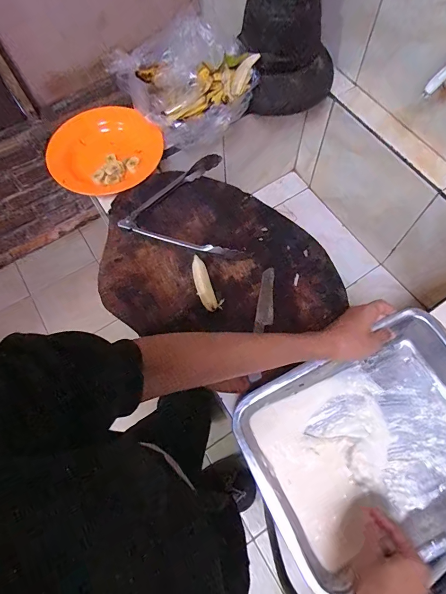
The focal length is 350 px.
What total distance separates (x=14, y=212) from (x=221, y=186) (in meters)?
1.02

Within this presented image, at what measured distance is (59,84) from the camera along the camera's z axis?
104.4 cm

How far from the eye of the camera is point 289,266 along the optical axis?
0.56 m

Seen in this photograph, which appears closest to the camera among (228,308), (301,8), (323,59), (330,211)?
(228,308)

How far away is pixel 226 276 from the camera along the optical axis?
1.822 ft

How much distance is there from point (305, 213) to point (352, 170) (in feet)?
0.55

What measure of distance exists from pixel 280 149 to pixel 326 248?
0.926ft

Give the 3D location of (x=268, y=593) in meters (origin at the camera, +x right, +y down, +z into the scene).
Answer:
(0.140, 0.891, 1.058)

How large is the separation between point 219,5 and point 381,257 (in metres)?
1.06

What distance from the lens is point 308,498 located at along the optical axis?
0.44 metres

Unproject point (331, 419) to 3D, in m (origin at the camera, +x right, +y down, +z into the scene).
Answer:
(0.147, 0.165, 0.471)

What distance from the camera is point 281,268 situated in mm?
557

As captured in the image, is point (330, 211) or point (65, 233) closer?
point (330, 211)

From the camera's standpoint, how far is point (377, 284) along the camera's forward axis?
870 mm

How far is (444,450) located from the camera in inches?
17.25

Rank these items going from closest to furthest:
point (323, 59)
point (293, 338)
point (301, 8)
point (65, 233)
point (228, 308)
point (293, 338) < point (228, 308) < point (301, 8) < point (323, 59) < point (65, 233)

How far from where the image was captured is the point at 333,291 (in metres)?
0.54

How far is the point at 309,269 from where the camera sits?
556mm

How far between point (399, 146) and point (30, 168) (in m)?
1.13

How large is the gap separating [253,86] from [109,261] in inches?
16.98

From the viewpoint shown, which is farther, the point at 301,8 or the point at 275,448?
the point at 301,8

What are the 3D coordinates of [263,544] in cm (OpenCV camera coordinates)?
(12.5, 75.6, 107.8)

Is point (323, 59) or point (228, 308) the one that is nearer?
point (228, 308)
